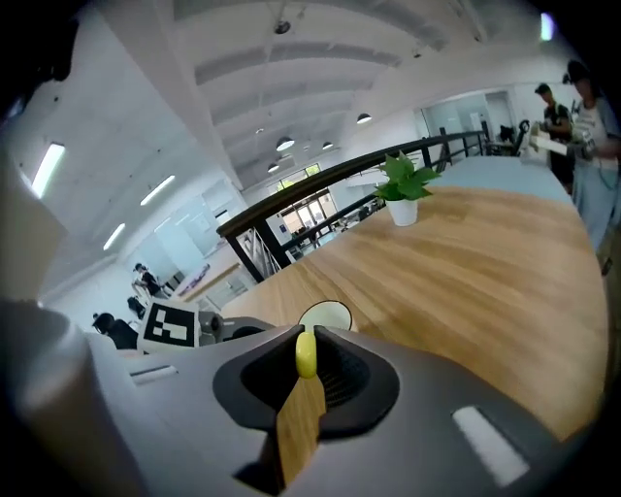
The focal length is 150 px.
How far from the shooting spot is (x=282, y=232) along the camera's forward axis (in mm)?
7112

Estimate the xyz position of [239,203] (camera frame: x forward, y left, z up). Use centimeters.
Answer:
(478.2, 253.2, 176.2)

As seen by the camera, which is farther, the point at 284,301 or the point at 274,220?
the point at 274,220

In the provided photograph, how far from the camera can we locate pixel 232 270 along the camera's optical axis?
93.2cm

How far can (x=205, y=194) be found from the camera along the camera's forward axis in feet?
13.849

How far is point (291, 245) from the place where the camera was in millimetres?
740

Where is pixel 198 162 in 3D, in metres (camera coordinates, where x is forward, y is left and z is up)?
(3.566, 3.565, 2.879)

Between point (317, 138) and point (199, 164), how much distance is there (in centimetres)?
543.5

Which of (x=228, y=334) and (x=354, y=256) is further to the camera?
(x=354, y=256)

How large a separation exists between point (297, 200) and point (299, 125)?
640.4cm

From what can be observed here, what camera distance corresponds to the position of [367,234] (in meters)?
0.526

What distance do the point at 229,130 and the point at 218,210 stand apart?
2622 millimetres

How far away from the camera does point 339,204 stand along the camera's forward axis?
794.3cm

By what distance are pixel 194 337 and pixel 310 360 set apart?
0.137 m

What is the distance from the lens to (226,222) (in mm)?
591

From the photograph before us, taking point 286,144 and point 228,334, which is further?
point 286,144

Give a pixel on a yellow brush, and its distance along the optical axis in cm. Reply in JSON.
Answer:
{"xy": [306, 355], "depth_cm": 8.0}

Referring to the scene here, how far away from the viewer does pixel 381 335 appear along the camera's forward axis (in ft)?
0.718
